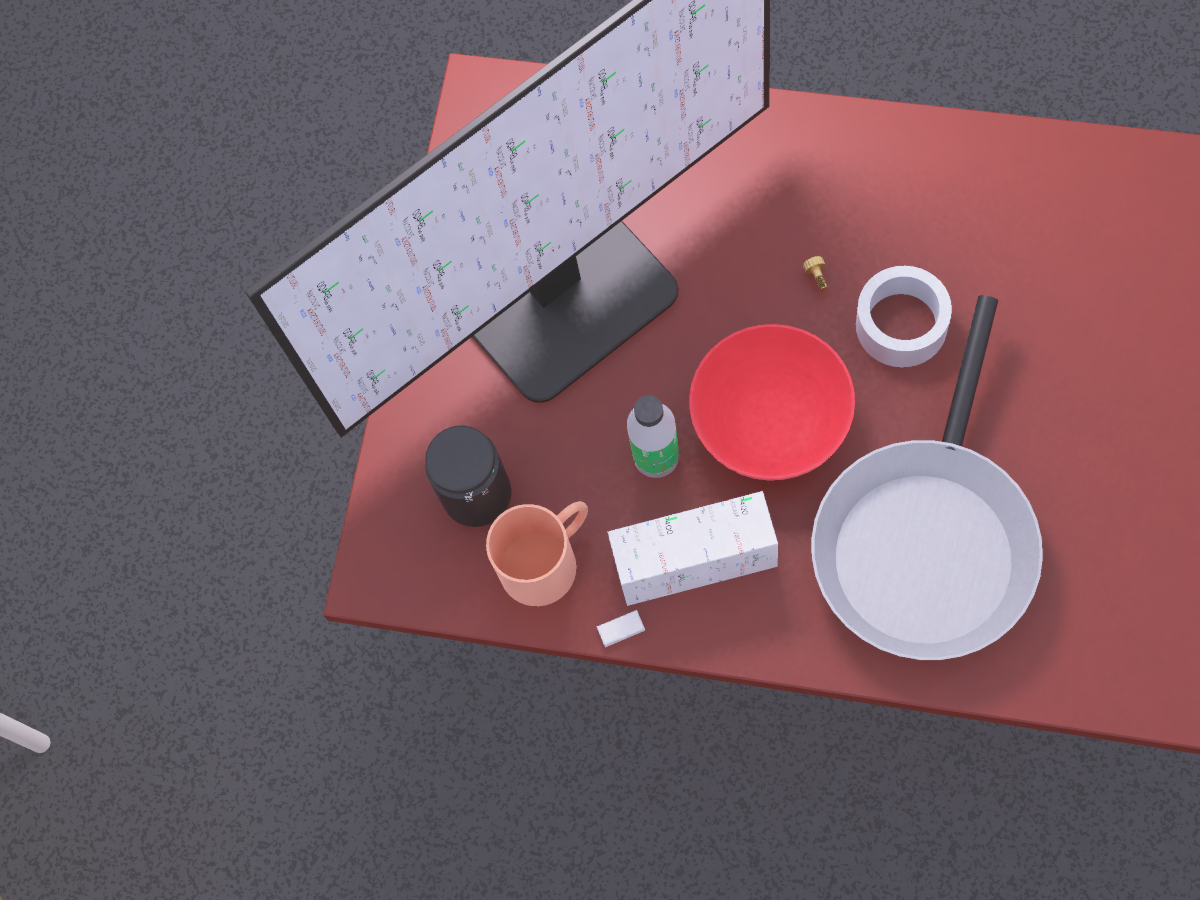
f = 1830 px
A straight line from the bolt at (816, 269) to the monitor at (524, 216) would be 0.39 meters long.
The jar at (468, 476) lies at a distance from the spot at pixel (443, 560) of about 0.15 meters.
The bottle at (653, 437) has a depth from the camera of 1.91 meters.
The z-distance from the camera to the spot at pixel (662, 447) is 1.93 meters.
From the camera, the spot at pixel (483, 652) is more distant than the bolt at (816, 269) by 0.61 meters.
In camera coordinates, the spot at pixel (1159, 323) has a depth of 2.03 meters.
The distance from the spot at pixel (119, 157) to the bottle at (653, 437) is 1.46 meters.
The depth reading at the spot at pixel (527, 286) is 1.98 meters.
